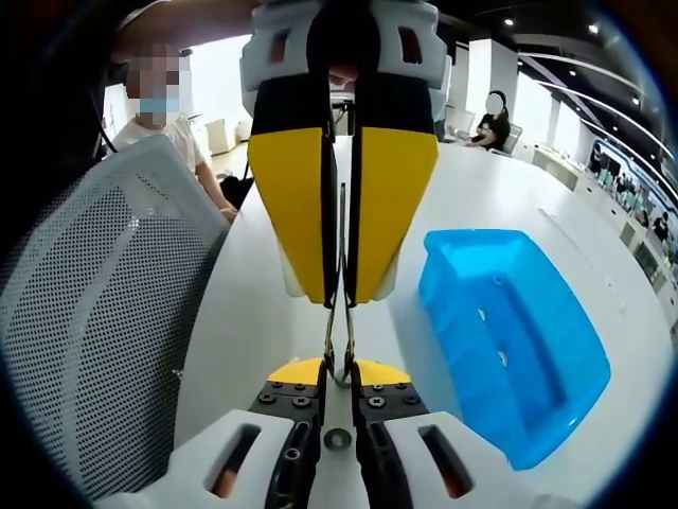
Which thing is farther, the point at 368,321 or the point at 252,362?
the point at 368,321

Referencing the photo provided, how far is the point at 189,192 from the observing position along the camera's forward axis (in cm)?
20.6

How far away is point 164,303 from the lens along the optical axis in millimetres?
156

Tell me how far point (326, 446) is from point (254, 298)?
0.127m

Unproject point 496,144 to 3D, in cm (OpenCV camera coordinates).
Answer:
(147.2, -109.6, 156.8)

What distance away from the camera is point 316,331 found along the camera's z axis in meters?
0.154

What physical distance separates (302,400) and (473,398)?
0.326 feet

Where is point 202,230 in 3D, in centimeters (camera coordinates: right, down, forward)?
(-16.4, -3.4, 22.5)

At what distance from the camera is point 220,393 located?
0.369 ft

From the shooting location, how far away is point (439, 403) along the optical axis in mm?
111

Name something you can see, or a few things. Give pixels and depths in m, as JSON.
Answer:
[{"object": "single washer", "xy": [337, 437], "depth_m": 0.098}]

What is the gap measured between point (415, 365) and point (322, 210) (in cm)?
12.8

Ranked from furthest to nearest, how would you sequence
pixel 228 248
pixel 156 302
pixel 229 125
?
pixel 229 125 → pixel 228 248 → pixel 156 302

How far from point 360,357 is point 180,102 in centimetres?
494.3

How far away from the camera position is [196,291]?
19.8 centimetres

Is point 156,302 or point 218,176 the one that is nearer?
point 156,302

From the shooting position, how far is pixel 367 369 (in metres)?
0.092

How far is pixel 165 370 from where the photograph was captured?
5.10 inches
